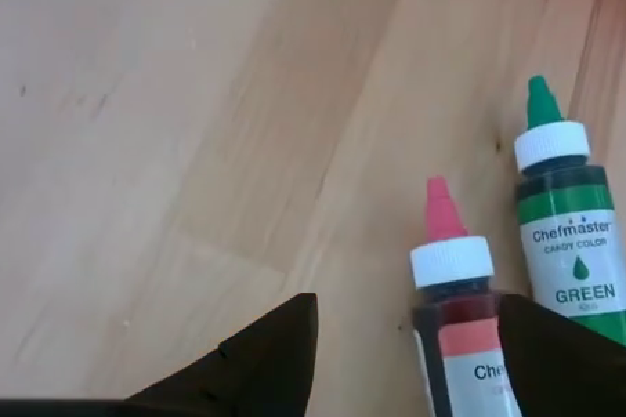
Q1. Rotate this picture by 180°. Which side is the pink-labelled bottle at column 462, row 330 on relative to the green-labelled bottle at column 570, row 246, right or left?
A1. right

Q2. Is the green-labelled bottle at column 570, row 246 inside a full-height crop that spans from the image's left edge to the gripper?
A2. no

